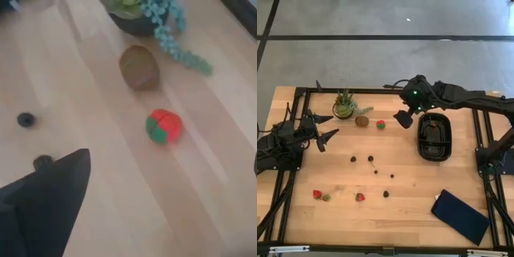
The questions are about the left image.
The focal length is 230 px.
Can you confirm the jaws are lined up with the strawberry located at (163, 126) to within 31 millimeters?
Answer:
no
How much reach is still needed along the approach axis to get level with the strawberry located at (163, 126)? In millimeters, please.
Answer:
171 millimeters or so.
